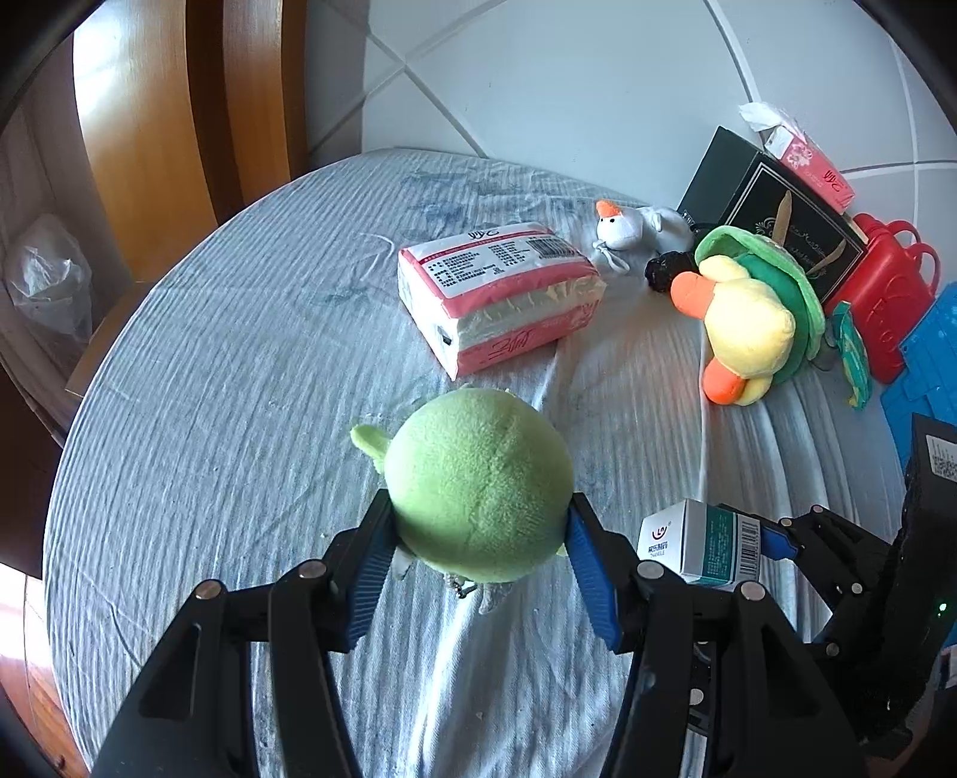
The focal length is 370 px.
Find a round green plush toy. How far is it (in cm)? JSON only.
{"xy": [475, 485], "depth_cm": 9.9}
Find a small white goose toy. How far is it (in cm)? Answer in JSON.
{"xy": [628, 230], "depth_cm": 32.5}
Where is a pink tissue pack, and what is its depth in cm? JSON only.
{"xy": [499, 295], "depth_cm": 20.0}
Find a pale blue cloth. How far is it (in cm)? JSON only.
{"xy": [209, 419], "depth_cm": 19.1}
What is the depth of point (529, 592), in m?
0.174
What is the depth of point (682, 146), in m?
0.374
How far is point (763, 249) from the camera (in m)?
0.212
